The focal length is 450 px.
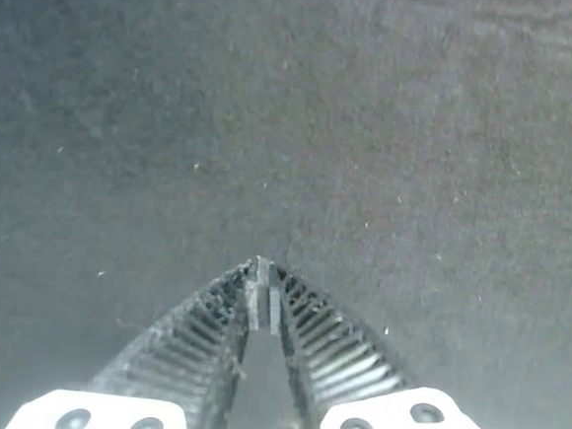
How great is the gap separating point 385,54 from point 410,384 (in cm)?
13.3

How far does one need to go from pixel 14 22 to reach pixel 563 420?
0.937 feet

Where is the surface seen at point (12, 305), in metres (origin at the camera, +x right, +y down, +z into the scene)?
(-0.113, 0.037, 0.185)

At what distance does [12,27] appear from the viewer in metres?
0.16

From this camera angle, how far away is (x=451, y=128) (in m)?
0.18

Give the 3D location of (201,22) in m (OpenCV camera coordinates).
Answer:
(-0.032, -0.073, 0.169)

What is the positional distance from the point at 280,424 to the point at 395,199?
0.11m

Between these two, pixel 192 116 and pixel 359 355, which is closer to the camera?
pixel 359 355

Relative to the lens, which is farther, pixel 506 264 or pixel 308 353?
pixel 506 264

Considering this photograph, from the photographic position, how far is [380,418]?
7.5 centimetres

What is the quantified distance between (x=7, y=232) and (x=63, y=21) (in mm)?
85

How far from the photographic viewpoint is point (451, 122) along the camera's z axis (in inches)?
7.19

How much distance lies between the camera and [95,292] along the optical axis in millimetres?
185

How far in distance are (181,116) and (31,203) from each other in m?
0.07

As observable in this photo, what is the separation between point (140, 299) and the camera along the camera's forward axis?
0.19 meters

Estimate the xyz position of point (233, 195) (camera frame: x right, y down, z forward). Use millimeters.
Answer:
(-21, -8, 181)

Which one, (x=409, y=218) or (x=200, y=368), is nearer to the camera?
(x=200, y=368)

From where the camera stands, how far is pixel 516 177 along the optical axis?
0.19 m

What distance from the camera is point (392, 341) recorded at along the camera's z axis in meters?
0.20

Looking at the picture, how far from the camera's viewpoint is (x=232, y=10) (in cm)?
16.9

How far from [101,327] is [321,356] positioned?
13.1 cm
